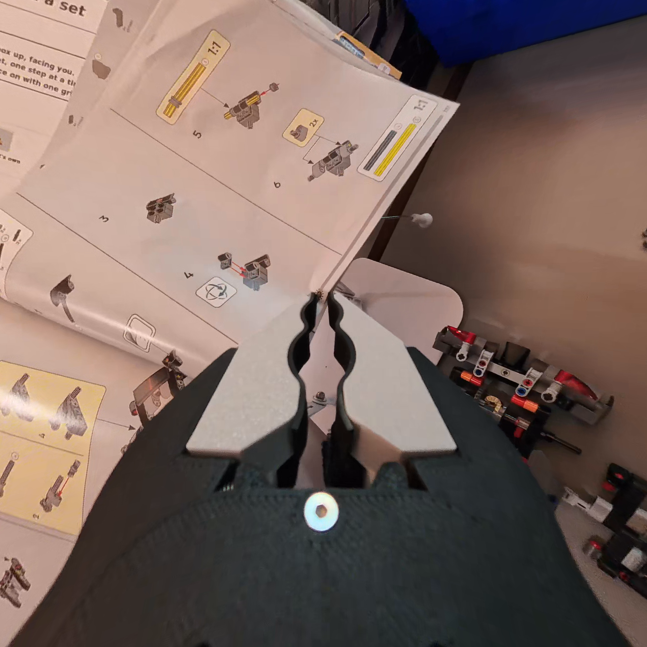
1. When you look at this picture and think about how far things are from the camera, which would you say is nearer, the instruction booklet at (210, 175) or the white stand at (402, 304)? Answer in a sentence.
Between the instruction booklet at (210, 175) and the white stand at (402, 304), the lens is nearest to the instruction booklet.
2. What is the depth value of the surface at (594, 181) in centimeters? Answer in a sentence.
Relative to the camera, the surface at (594, 181) sits at a depth of 22.1 cm.
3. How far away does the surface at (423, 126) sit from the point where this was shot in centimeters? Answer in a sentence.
The depth of the surface at (423, 126) is 16.3 cm.
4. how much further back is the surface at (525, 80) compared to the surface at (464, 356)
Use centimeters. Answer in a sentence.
The distance from the camera to the surface at (525, 80) exceeds that to the surface at (464, 356) by 4.5 cm.
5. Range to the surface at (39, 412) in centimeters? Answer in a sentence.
In camera coordinates, the surface at (39, 412) has a depth of 15.0 cm.
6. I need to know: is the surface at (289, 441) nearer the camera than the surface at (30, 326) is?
Yes.
